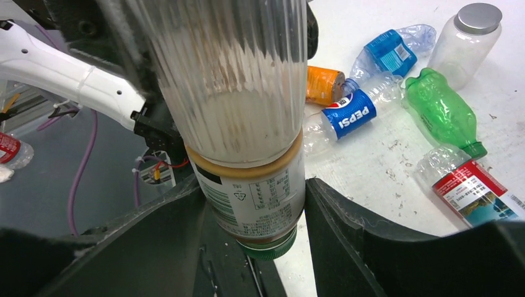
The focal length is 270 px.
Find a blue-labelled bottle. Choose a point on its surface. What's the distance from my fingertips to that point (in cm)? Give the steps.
Where the fingertips would meet: at (255, 181), depth ≈ 14.9 cm
Blue-labelled bottle: at (327, 126), depth ≈ 44.6 cm
Ahead = object depth - fingertip depth = 44.6 - 14.9 = 29.7 cm
Right of the fingertips ≈ 11.3 cm
Down from the fingertips ≈ -5.4 cm
Straight-line distance = √(ahead² + right² + down²) = √(29.7² + 11.3² + (-5.4)²) = 32.2 cm
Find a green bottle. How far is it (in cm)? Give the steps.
Position in the image: (447, 116)
Opposite edges: (418, 76), (477, 158)
Size in the image = √((477 - 418)² + (158 - 76)²) = 101 px
True size ≈ 15.2 cm
Distance = focal length × true size / size in the image = 270 × 15.2 / 101 = 40.6 cm
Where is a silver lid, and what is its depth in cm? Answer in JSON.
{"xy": [478, 18], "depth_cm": 37.0}
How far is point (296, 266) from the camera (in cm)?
39.9
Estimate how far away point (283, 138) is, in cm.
9.2
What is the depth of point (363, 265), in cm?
6.5
